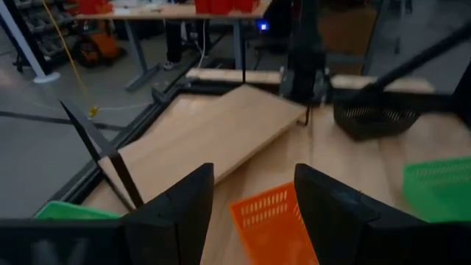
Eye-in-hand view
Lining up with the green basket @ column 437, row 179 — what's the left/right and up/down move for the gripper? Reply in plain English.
Roughly 320 mm right and 147 mm down.
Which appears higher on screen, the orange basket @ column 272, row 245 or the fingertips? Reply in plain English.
The fingertips are higher in the photo.
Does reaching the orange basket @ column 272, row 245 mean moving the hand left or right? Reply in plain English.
Right, that's it.
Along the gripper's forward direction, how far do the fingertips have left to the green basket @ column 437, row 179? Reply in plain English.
245 mm more.
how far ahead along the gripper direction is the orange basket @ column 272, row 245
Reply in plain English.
162 mm ahead.
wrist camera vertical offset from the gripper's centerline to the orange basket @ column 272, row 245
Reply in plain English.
Should be 202 mm down.
